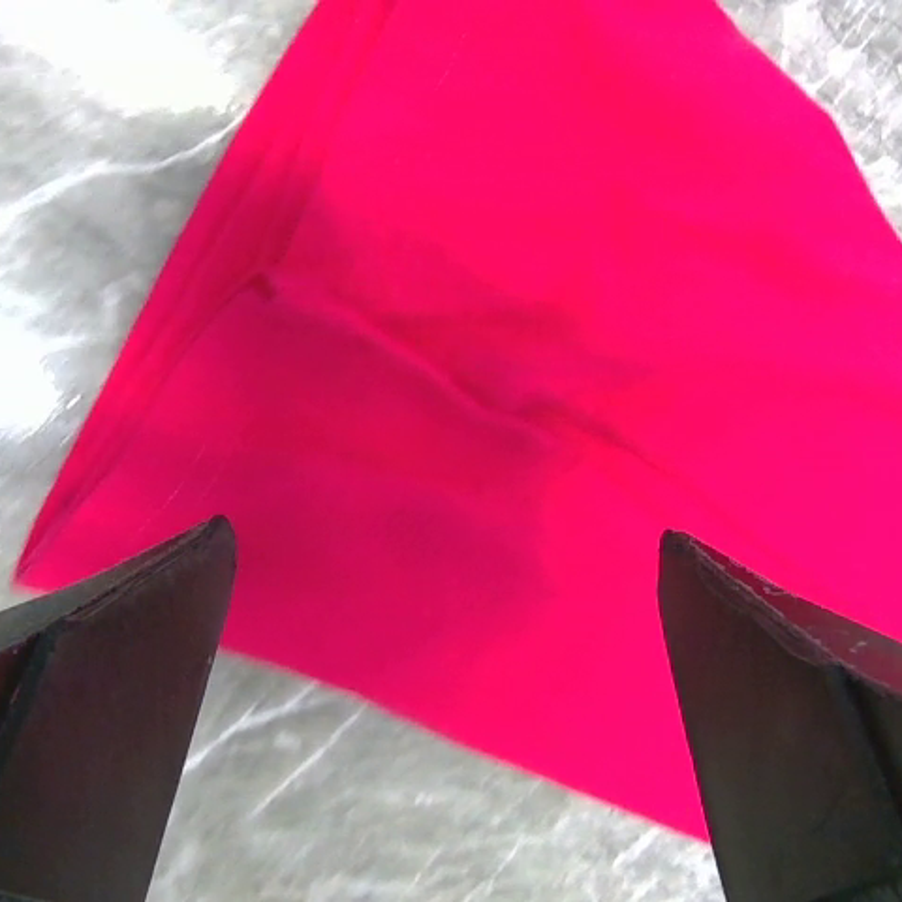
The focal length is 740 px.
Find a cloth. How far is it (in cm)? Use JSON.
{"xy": [532, 290], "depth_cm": 20.2}
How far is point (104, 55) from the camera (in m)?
0.15
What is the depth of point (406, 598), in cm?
22.5
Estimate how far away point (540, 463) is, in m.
0.22
